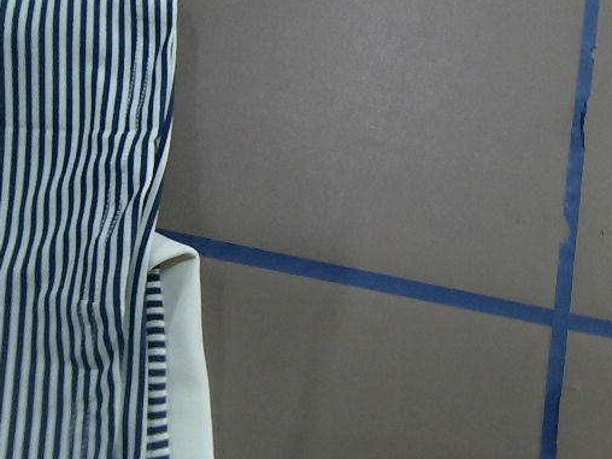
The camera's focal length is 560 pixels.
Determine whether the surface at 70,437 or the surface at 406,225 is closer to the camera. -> surface at 70,437
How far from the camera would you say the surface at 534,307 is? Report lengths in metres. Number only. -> 0.311
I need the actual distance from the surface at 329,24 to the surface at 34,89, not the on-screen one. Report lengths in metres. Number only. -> 0.161
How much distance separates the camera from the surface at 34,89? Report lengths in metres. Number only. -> 0.277
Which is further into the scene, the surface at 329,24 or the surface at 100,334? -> surface at 329,24
